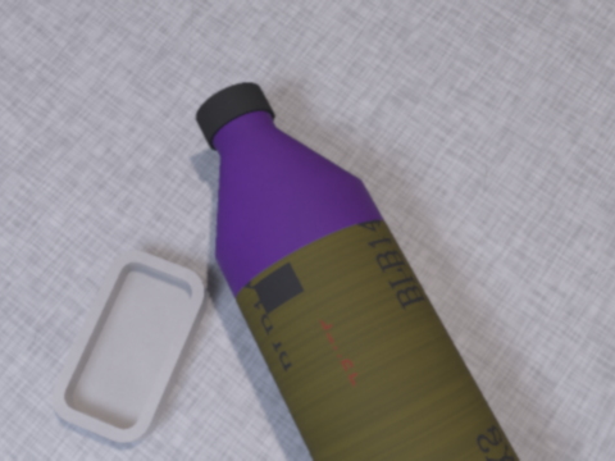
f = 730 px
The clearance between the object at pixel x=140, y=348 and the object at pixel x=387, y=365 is 1.2 cm.
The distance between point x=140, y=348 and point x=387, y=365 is 11.2 cm.
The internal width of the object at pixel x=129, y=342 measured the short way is 3.1 cm.
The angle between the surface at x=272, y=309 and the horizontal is 44 degrees.
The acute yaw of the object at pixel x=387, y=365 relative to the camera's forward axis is 29 degrees.
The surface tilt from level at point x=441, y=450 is 8 degrees.
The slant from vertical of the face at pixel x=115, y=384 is 90 degrees.
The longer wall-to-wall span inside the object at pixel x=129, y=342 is 6.3 cm.
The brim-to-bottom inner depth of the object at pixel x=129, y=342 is 1.1 cm.
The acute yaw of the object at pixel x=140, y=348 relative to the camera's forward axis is 19 degrees.
